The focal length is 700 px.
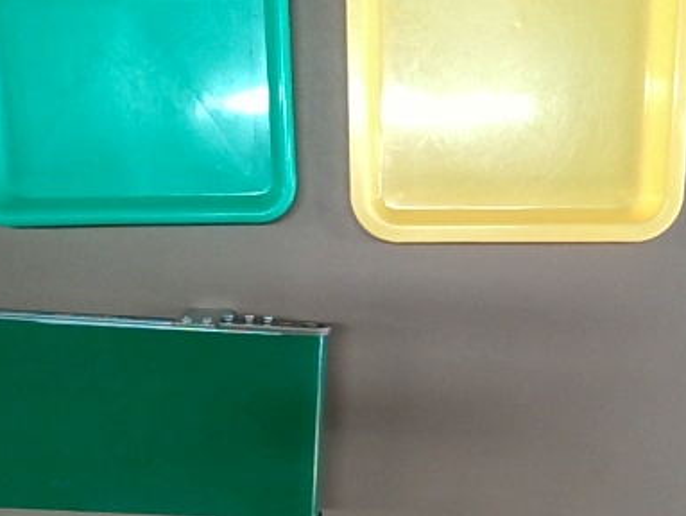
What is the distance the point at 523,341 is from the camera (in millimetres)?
573

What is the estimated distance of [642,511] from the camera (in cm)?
58.3

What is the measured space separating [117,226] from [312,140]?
173mm

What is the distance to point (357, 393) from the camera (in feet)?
1.92

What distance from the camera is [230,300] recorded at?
1.921ft

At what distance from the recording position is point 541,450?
1.909 ft

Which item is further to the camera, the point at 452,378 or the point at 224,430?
the point at 452,378

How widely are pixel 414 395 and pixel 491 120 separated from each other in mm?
236

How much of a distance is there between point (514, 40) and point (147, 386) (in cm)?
38.7

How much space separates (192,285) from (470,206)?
0.24 meters

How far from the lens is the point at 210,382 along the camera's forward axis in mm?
524

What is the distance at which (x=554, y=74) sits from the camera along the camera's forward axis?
55.0 centimetres

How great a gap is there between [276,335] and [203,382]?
0.07 meters

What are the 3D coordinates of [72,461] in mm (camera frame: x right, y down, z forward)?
(-203, 155, 535)

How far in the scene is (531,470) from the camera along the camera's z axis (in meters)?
0.58

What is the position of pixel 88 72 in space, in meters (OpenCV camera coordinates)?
(-0.195, -0.142, 0.573)

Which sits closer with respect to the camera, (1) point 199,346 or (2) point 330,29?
(1) point 199,346

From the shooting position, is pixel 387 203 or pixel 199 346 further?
pixel 387 203

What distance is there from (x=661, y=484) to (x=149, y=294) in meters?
0.47

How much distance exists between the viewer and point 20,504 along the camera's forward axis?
0.54 m

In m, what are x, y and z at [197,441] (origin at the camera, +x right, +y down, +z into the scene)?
(-0.109, 0.140, 0.529)
